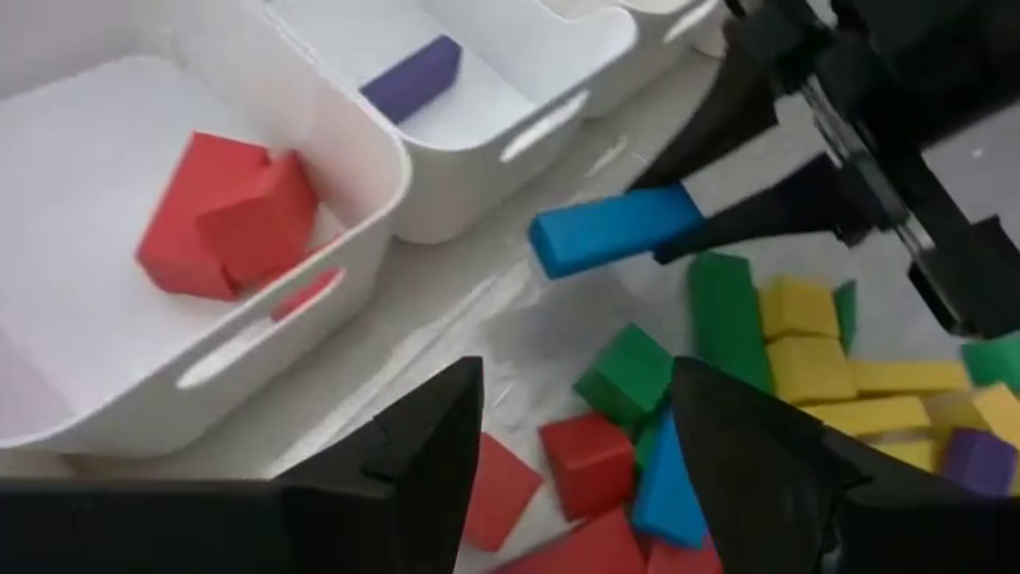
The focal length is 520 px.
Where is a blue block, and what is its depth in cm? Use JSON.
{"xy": [590, 233], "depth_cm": 20.5}
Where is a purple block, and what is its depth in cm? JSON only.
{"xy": [419, 78], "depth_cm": 27.0}
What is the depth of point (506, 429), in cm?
22.5
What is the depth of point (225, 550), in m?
0.04
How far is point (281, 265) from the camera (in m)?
0.20
